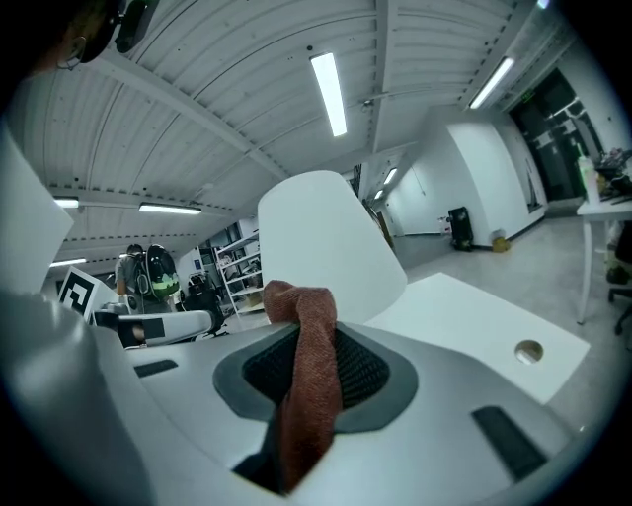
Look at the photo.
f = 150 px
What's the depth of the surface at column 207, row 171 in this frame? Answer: 205.3 centimeters
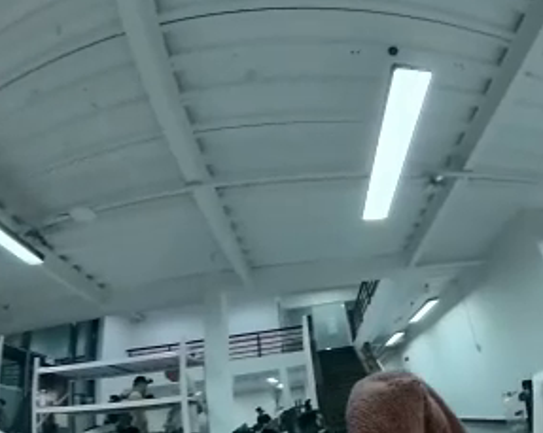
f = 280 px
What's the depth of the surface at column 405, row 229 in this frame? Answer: 297.4 centimeters
